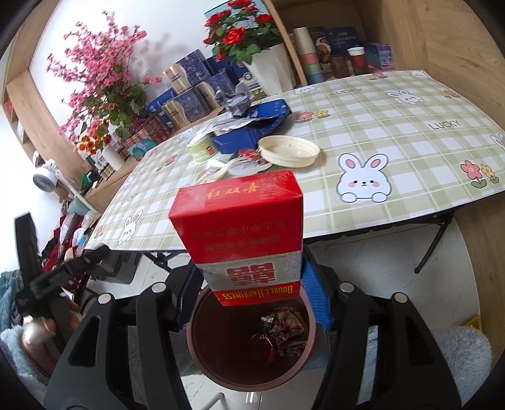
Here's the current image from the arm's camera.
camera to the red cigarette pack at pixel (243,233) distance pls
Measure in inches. 3.2 in
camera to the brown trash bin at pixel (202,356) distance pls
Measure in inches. 11.1 in
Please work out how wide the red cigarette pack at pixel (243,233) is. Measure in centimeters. 5.5 cm
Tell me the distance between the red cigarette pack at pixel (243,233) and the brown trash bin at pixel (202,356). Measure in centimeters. 36.7 cm
